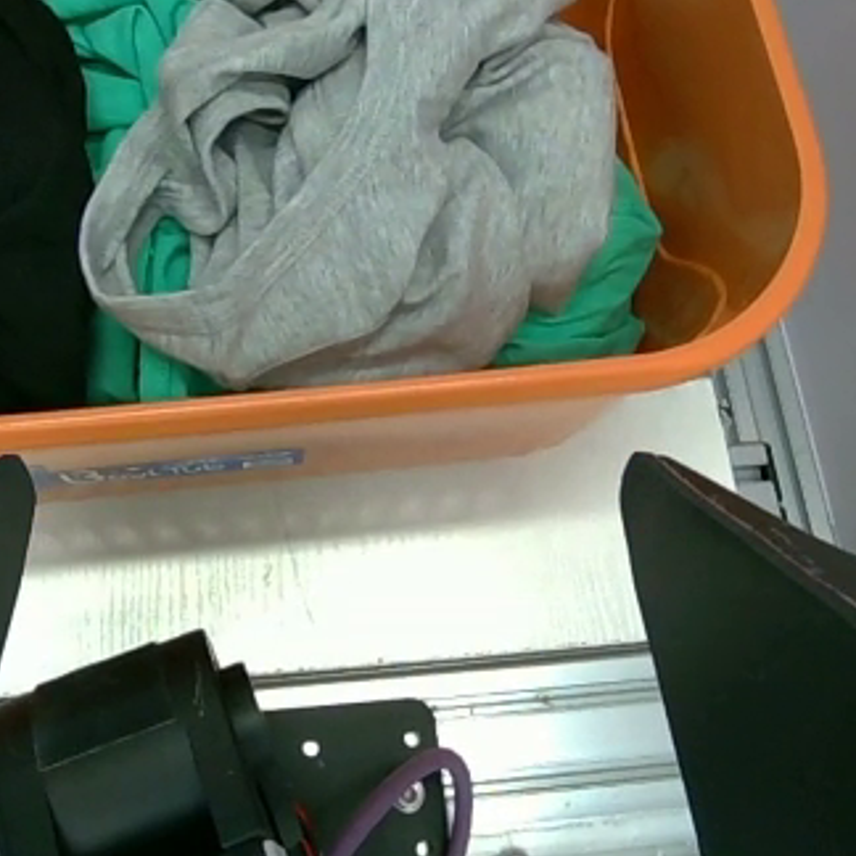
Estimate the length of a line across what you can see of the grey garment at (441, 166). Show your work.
Physical span ≈ 15.3 cm
Edge pixels: (156, 102), (609, 204)
Span in the image = √((609 − 156)² + (204 − 102)²) = 464 px
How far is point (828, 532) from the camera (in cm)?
46.6
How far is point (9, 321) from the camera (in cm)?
32.1
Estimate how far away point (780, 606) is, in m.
0.10
